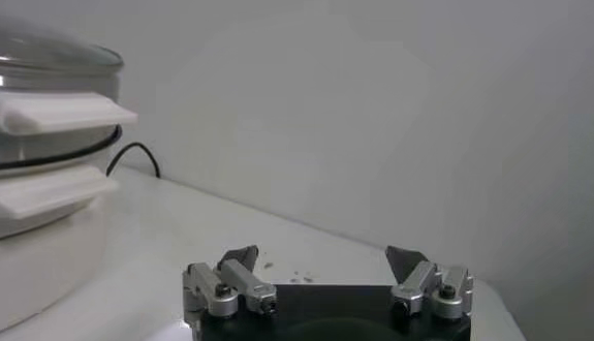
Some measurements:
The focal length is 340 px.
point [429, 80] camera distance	0.48 meters
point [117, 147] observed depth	0.66 meters
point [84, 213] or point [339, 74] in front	Point [84, 213]
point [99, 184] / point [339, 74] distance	0.36 meters
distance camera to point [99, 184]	0.28 meters
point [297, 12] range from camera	0.52 meters
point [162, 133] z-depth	0.63 meters
